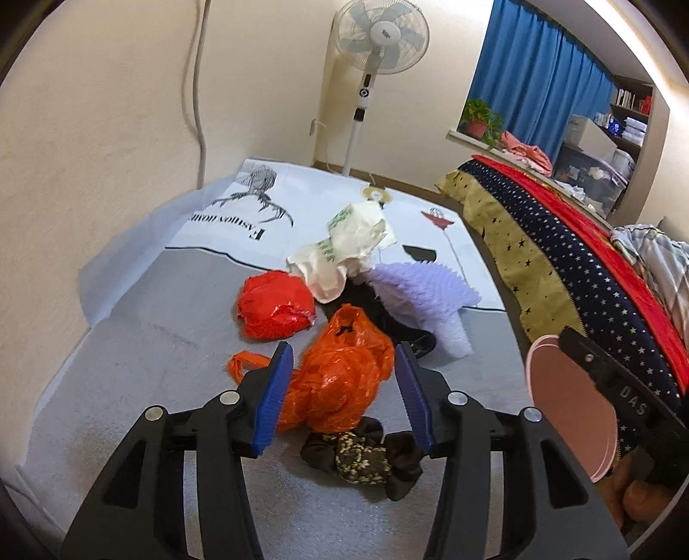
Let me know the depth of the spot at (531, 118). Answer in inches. 61.2 inches or so.
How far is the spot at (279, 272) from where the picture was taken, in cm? It's 26.6 centimetres away.
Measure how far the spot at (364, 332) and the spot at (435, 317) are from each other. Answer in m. About 0.074 metres.
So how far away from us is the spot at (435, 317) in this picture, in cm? Maybe 23.3 centimetres.
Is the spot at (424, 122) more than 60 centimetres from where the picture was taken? yes
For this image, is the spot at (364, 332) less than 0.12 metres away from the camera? no
